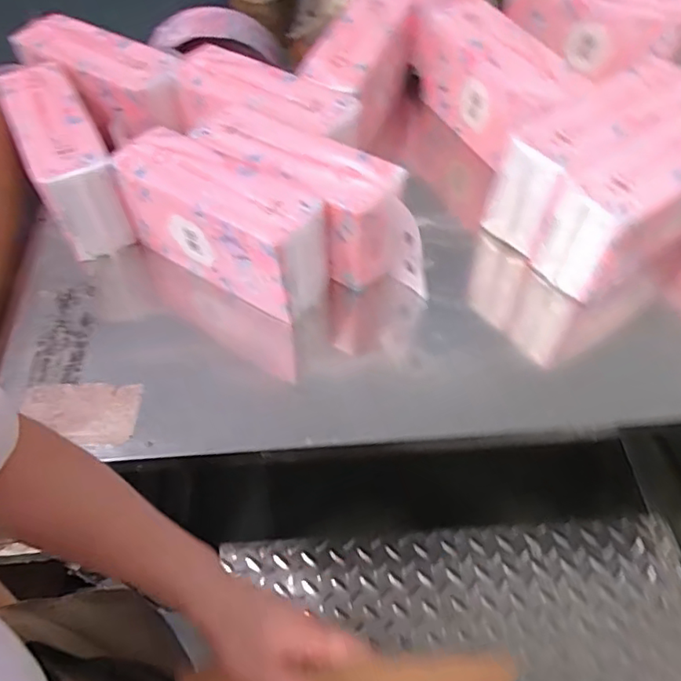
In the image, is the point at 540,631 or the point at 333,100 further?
the point at 540,631

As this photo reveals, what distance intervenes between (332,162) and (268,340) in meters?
0.22

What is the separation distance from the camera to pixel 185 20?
5.317ft

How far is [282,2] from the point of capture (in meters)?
2.36

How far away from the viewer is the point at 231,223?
57.0 centimetres

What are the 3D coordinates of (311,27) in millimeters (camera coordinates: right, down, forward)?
(-49, -521, 952)

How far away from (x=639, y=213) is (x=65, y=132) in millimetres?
635

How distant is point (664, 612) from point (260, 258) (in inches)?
28.44

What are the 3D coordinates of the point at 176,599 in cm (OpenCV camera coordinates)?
(-11.6, 18.2, 38.8)

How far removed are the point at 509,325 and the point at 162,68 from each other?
57.7 centimetres

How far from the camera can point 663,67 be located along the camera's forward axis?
0.73 m

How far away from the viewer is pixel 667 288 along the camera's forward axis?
797 mm

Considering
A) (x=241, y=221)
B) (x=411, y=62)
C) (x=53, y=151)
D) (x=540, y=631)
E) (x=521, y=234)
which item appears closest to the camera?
(x=241, y=221)

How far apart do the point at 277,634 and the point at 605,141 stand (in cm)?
59.8

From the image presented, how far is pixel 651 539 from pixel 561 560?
0.444 ft

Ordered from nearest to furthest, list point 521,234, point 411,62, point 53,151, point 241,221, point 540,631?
point 241,221
point 53,151
point 521,234
point 540,631
point 411,62

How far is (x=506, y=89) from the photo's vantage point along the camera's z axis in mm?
774

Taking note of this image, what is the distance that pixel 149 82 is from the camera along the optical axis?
28.51 inches

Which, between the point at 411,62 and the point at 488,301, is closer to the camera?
the point at 488,301

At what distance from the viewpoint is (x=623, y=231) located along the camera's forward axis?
59.0 cm

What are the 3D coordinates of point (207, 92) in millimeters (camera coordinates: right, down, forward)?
(-175, -324, 740)

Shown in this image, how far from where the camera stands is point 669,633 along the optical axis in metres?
0.77

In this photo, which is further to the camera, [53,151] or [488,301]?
[488,301]
